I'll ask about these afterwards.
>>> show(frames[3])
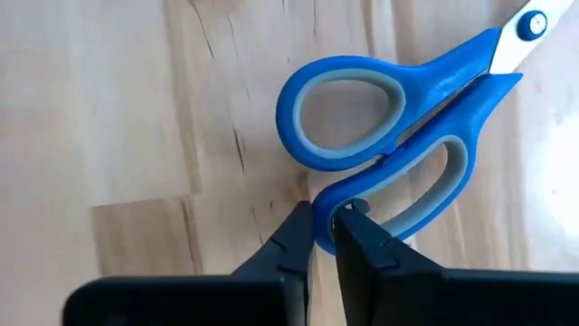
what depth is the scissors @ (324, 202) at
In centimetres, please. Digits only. 10.4
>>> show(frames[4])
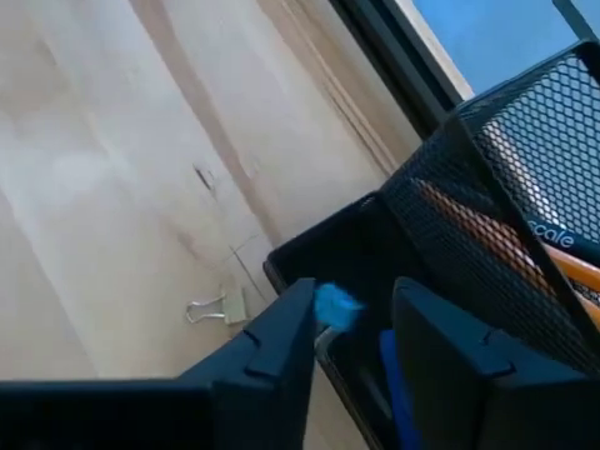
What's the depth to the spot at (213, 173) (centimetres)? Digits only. 18.8
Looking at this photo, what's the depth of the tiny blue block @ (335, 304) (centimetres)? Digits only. 17.9
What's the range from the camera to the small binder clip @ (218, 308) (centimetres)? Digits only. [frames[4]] 17.5
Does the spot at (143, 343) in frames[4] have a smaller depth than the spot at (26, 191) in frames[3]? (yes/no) No.
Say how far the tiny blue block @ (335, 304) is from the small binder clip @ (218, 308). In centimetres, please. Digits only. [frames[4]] 5.1
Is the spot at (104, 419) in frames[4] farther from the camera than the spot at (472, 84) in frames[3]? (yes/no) No.
